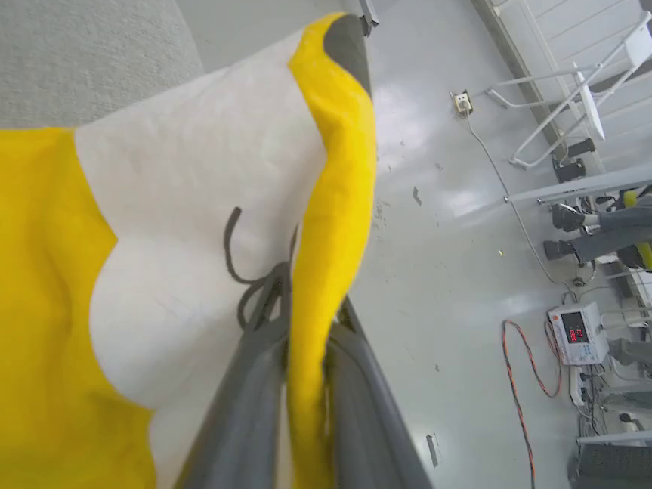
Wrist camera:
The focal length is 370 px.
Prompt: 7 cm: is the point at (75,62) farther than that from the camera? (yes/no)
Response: Yes

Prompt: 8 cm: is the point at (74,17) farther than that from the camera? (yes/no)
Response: Yes

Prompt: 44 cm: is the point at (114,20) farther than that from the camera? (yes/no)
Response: No

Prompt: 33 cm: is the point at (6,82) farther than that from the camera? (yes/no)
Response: No

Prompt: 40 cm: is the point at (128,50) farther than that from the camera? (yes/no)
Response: No

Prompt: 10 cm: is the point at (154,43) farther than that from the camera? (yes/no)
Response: Yes

